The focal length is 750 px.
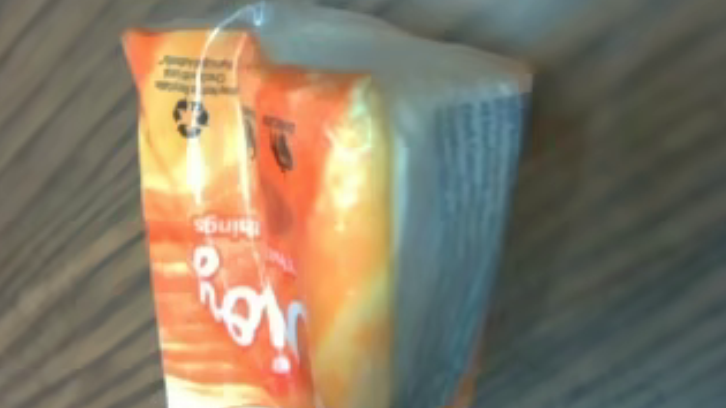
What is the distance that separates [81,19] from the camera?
16.0 cm

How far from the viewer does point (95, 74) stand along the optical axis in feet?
0.533

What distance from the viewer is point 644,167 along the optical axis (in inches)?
5.25

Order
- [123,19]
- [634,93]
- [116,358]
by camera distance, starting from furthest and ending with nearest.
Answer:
[116,358] → [123,19] → [634,93]

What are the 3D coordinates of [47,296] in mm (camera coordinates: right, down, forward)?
(-76, 22, 181)

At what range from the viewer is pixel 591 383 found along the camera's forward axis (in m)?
0.146

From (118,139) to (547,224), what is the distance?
3.67 inches

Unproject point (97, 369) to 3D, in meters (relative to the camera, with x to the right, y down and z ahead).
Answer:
(-0.064, 0.040, 0.182)

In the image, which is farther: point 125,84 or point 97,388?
point 97,388

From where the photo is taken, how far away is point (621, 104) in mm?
132

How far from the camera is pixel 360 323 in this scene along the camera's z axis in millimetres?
78

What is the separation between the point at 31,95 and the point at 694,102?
0.455 feet

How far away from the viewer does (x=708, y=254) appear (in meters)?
0.134

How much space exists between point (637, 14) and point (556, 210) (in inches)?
1.48

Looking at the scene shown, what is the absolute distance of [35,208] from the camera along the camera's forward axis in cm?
17.6

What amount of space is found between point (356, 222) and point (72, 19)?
0.372 ft

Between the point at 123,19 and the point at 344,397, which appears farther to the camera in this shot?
the point at 123,19

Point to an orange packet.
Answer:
(303, 289)
